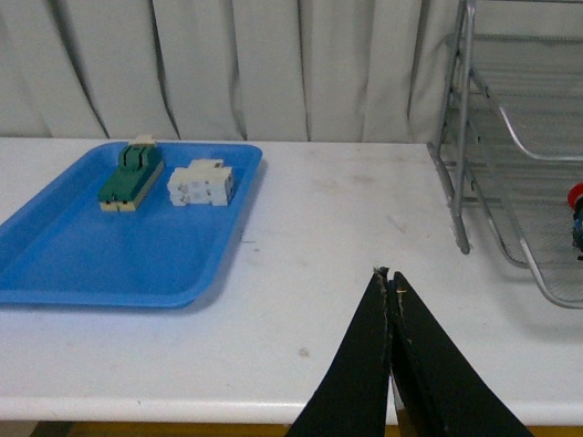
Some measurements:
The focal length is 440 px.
[request] Do you know how wide the green-and-cream block at (133,175) is (cm)?
[reply] 5.5 cm
[request] Tell me how far into the scene the green-and-cream block at (133,175) sits, measured from the camera. (in cm)
[reply] 59.7 cm
